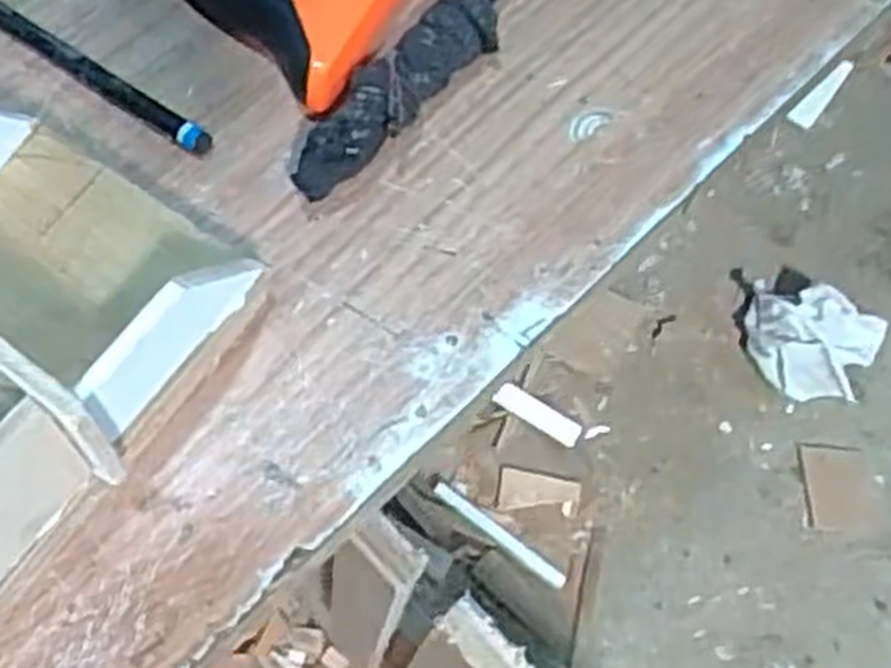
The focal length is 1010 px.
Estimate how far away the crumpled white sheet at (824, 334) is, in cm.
103.7
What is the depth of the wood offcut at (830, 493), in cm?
99.5
